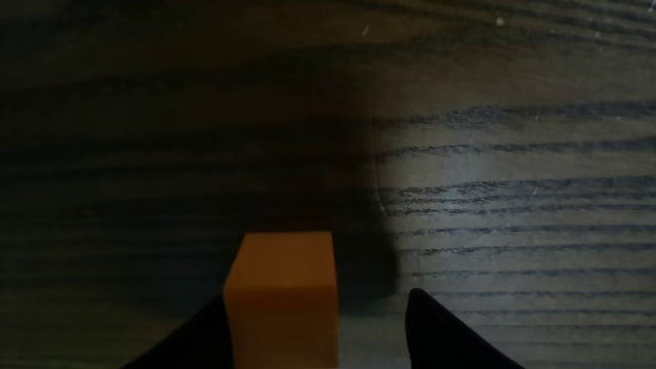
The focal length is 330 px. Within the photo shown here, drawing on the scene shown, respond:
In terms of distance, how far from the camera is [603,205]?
9.8cm

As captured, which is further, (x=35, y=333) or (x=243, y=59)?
(x=35, y=333)

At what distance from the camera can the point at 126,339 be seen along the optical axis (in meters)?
0.110

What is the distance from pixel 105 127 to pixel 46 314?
0.067 m

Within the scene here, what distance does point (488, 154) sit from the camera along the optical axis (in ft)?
0.302

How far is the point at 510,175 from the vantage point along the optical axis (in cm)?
9.4

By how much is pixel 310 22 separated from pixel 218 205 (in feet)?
0.180

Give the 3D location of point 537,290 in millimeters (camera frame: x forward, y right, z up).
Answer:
(107, 71, -34)

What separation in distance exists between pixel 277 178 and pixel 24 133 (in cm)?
6.8

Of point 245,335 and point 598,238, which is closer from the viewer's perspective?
point 245,335

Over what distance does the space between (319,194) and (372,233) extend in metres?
0.020

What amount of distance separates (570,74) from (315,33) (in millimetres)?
67

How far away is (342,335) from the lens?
0.366ft

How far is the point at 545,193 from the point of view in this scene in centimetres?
9.6

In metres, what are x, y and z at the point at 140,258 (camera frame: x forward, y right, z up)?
(0.100, -0.055, -0.022)

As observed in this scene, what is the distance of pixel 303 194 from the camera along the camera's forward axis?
0.095 m

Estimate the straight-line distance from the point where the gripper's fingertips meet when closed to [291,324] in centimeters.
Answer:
2.3

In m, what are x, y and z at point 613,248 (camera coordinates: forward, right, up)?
(0.103, 0.091, -0.020)

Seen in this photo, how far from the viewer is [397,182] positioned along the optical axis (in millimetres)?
94

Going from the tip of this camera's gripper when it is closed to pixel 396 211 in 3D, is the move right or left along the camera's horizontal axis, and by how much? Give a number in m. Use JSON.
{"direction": "right", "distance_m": 0.022}

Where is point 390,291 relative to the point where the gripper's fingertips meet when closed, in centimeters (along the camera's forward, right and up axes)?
(1.0, 2.2, 0.2)

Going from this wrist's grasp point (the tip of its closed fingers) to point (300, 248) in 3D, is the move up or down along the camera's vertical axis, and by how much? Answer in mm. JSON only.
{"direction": "up", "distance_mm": 19}

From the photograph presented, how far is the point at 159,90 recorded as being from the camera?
85 mm

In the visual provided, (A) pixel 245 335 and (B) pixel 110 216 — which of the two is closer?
(A) pixel 245 335
